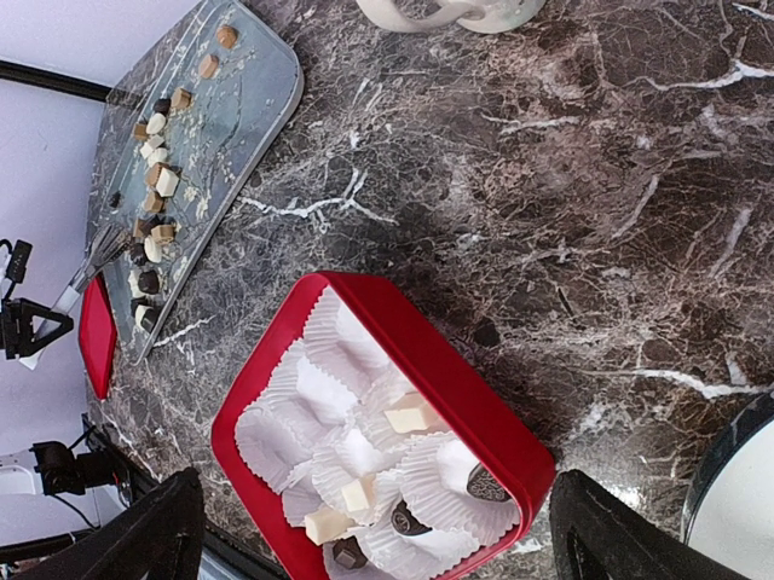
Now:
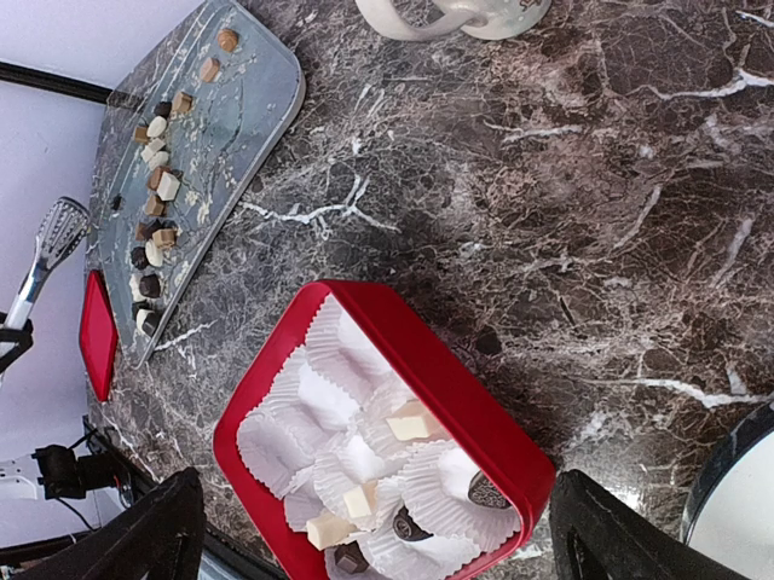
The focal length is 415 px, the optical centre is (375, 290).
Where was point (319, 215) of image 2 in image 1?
[318, 209]
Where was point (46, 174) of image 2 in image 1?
[46, 172]
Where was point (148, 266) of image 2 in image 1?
[147, 262]
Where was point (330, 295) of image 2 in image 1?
[328, 287]
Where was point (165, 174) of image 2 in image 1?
[164, 170]
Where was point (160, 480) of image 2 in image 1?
[159, 477]
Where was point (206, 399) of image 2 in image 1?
[204, 394]
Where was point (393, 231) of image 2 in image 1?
[391, 223]
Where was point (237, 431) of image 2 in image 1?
[235, 426]
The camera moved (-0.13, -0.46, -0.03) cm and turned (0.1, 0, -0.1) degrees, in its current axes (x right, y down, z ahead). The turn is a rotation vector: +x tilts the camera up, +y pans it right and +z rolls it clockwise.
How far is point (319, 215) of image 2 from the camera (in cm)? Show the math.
Match in image 1: (318, 209)
Lens distortion: small
Without the rotation = (318, 209) rotated by (-0.1, 0, 0.1) degrees = (318, 210)
Parallax in y = 210 - 215 = -5 px, too small to triangulate
Estimated depth ≈ 31.1 cm
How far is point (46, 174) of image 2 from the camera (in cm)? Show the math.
Match in image 1: (46, 172)
Lens distortion: too large to triangulate
Estimated depth ≈ 65.7 cm
